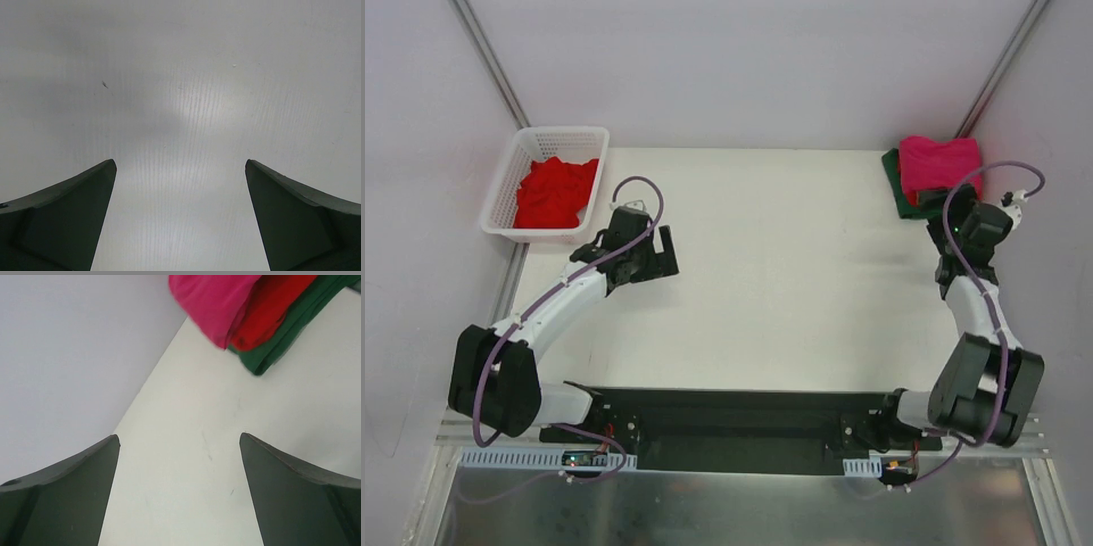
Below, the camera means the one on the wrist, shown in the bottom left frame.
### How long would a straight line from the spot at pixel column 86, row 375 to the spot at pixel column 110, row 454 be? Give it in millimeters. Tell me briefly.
Around 448 mm, point to point.

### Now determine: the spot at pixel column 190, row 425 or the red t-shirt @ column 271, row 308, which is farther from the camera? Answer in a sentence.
The spot at pixel column 190, row 425, it's more distant.

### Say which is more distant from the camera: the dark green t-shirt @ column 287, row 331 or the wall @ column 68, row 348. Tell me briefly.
The wall.

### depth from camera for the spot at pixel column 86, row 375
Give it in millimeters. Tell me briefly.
Roughly 523 mm.

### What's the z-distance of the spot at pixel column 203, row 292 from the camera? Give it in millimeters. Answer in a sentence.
The spot at pixel column 203, row 292 sits about 311 mm away.

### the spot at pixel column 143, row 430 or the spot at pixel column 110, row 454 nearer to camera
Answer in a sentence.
That's the spot at pixel column 110, row 454.

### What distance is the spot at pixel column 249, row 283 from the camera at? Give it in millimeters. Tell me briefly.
Estimated at 268 mm.

